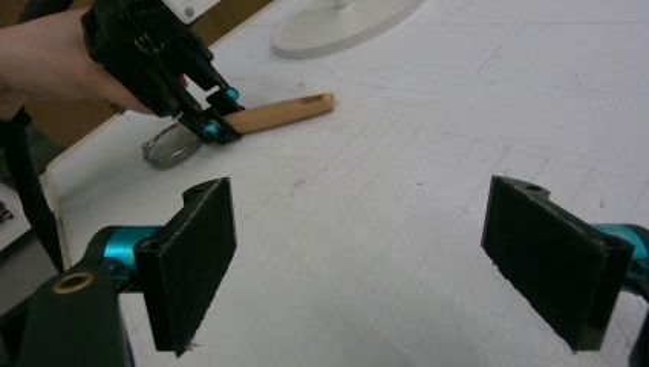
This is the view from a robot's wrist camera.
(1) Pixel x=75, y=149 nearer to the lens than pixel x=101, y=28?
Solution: no
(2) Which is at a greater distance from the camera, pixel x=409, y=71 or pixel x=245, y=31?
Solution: pixel x=245, y=31
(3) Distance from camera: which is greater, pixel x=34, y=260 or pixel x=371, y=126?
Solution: pixel x=34, y=260
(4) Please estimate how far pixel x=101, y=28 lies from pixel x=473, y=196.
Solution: 26.1 cm
